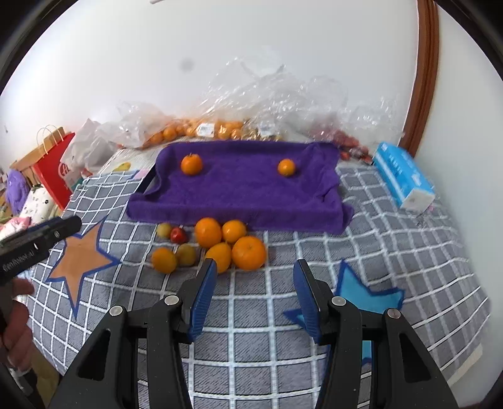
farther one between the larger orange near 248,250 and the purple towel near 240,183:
the purple towel
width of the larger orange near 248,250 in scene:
4.1 cm
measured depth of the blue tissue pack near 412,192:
26.1 cm
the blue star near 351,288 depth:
20.6 cm
